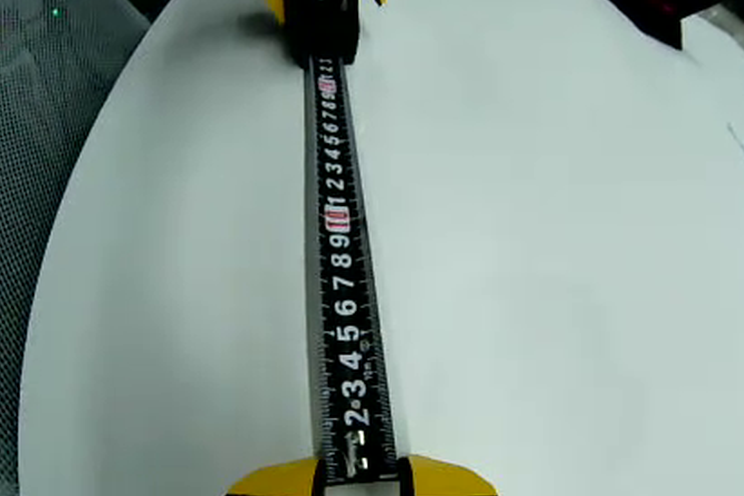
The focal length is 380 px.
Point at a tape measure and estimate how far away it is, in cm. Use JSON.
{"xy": [355, 431], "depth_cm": 11.7}
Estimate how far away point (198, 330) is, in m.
0.145
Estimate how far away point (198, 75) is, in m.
0.227
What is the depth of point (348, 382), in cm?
12.7
